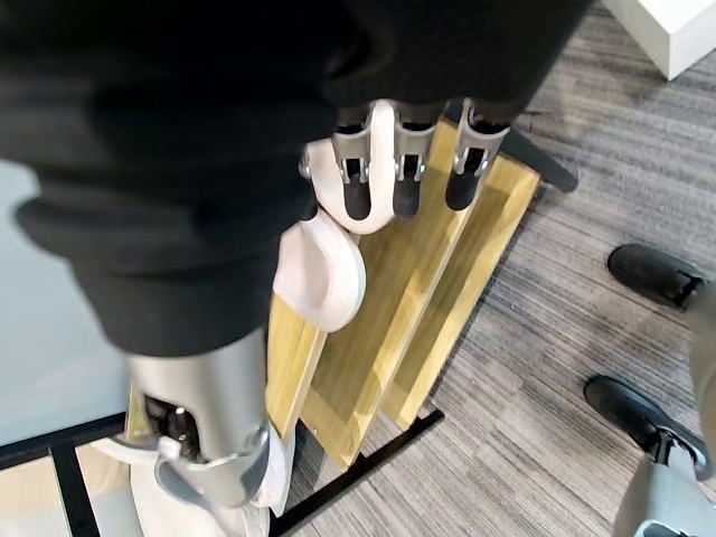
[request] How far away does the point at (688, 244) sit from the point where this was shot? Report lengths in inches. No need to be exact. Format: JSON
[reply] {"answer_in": 19}
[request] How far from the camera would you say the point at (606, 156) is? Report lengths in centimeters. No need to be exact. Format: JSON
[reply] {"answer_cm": 52}
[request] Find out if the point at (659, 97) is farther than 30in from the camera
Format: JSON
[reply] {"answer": false}
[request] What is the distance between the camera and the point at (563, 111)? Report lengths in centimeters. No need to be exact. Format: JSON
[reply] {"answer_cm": 55}
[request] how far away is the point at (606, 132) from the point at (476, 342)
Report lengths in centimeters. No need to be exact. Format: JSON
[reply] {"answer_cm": 40}
